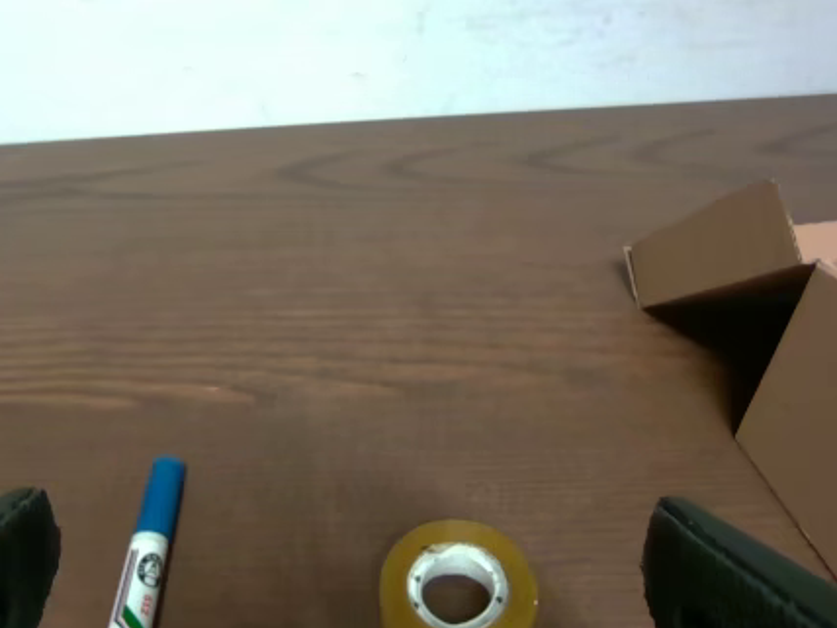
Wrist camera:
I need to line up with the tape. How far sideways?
The sideways correction needed to align the end effector with the tape is 4.0 cm right.

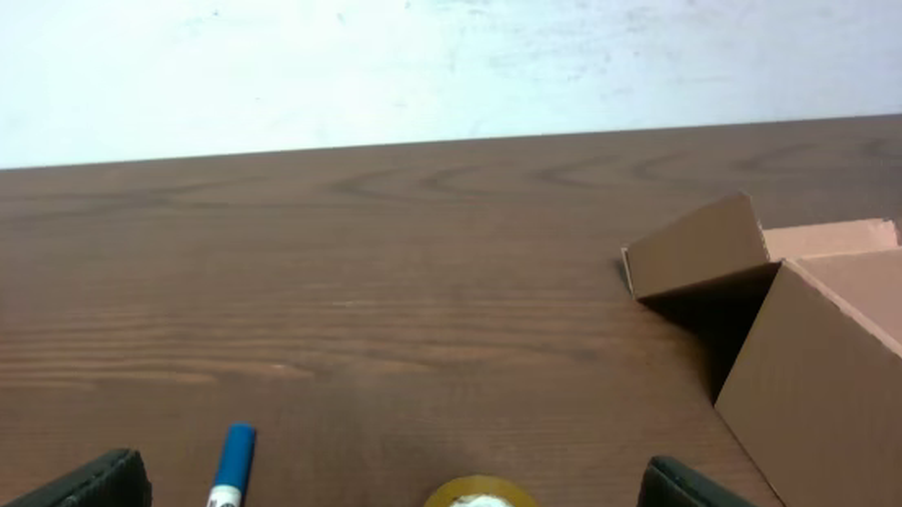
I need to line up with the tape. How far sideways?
The sideways correction needed to align the end effector with the tape is 4.0 cm right.

